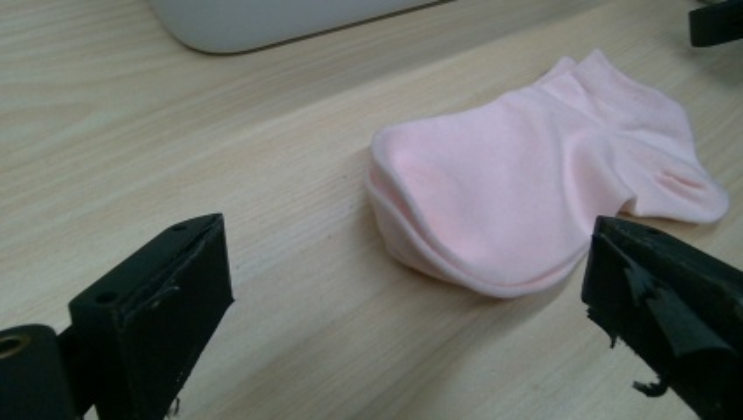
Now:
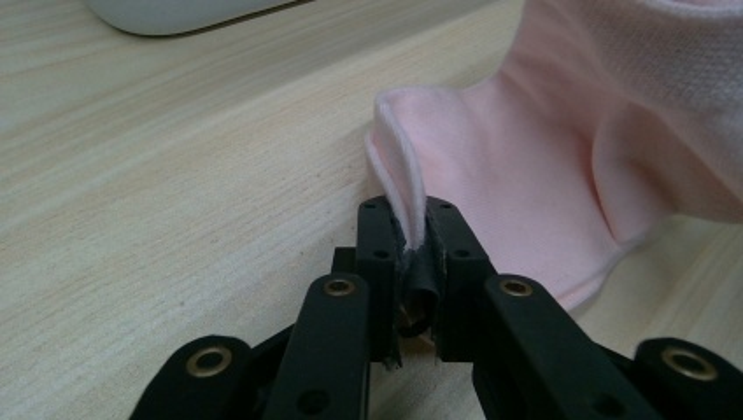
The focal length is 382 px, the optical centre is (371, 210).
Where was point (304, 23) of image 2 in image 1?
[338, 48]
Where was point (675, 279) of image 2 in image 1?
hidden
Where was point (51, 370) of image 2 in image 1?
hidden
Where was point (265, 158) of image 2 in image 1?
[303, 160]
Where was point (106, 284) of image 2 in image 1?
hidden
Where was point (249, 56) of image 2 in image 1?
[292, 75]
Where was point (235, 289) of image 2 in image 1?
[277, 260]
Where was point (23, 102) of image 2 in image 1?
[115, 103]
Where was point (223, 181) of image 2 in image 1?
[269, 176]
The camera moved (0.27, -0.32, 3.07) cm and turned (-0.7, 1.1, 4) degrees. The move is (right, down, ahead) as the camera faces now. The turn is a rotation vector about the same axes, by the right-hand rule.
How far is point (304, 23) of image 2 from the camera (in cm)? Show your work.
Same point in image 1: (338, 48)
Lens distortion: small
Without the rotation = (338, 48) rotated by (0.7, -1.1, -4) degrees = (319, 45)
Parallax in y = 45 - 23 = 22 px
Pixels from centre = 45 - 210 = -165 px
Depth = (focal length × move down - pixels from centre × move ahead) / parallax = (382 × (-0.32) - (-165) × 3.07) / 22 = (-122.24 - (-506.55)) / 22 = 384.31 / 22 = 17.5 cm
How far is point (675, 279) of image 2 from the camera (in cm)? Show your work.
Same point in image 1: hidden, so can't triangulate
Estimated depth ≈ 12.3 cm
